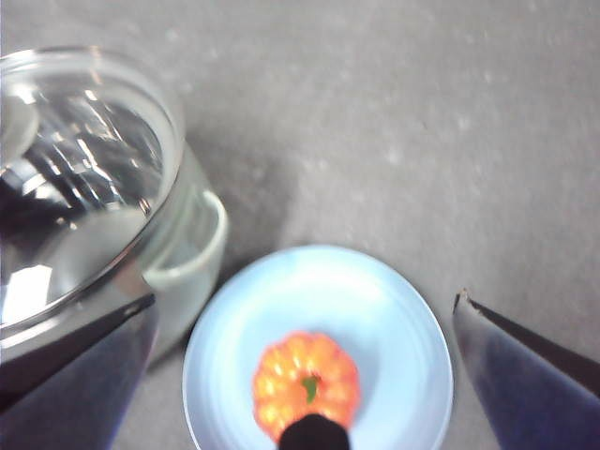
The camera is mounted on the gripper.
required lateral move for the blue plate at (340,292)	right
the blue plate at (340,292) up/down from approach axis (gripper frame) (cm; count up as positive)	-11.5
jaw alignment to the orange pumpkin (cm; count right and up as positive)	[-0.1, -12.3]
